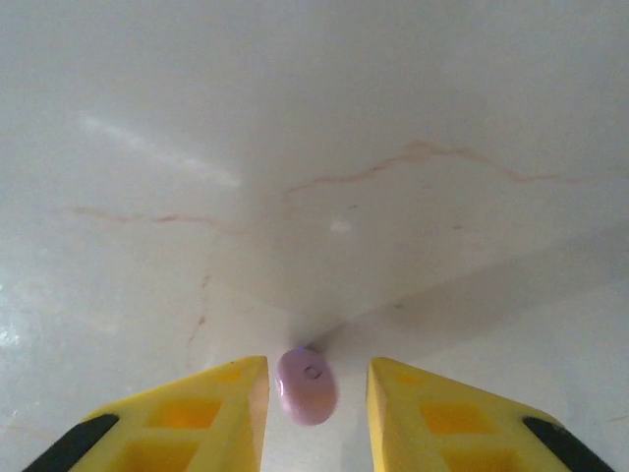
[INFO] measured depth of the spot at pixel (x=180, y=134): 8.0 centimeters
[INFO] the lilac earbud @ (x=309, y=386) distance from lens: 10.6 centimeters
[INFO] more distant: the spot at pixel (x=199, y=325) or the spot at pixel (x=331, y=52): the spot at pixel (x=199, y=325)
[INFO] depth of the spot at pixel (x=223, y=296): 10.4 centimeters
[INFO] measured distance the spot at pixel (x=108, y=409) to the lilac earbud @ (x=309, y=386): 5.5 centimeters
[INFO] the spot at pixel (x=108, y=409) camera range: 6.5 centimeters
